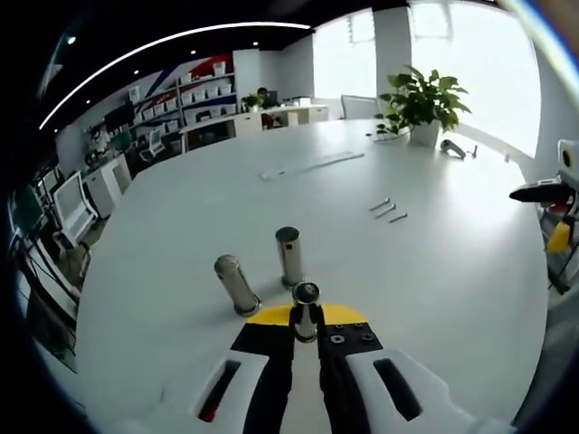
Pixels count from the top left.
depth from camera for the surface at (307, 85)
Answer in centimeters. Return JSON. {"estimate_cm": 352.1}
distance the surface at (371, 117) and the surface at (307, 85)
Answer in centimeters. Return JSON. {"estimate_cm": 298.6}
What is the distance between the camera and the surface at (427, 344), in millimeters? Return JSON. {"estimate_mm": 118}
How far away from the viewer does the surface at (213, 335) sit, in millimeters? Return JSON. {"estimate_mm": 139}
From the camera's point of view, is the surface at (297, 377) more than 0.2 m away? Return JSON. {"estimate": false}
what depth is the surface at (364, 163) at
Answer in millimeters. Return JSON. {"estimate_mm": 449}
